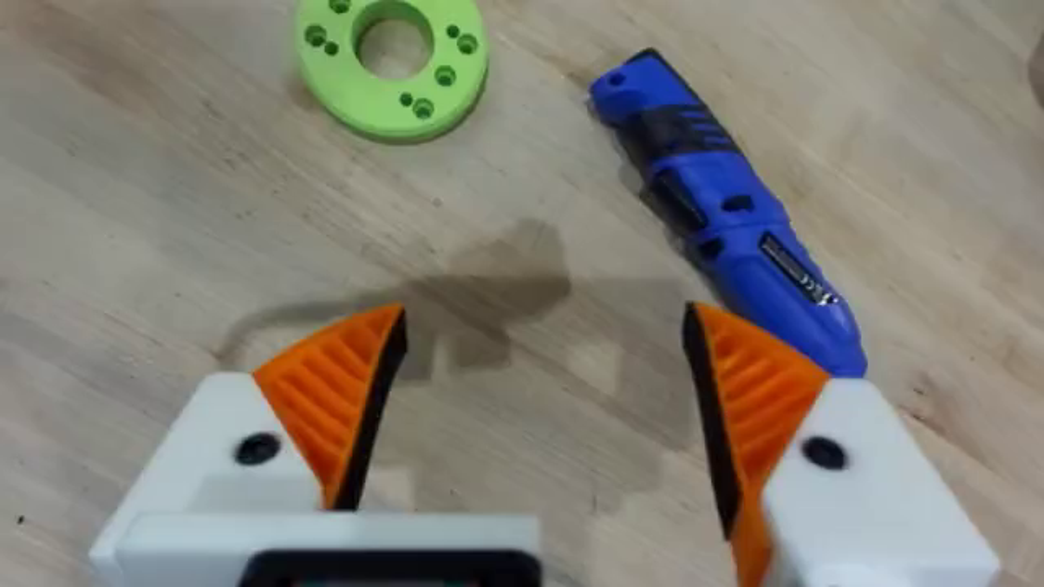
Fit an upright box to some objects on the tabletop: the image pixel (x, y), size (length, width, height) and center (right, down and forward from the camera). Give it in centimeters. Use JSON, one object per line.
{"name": "blue cordless screwdriver", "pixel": [731, 227], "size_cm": [18.5, 4.6, 5.1], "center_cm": [10.1, -3.6, 30.2]}

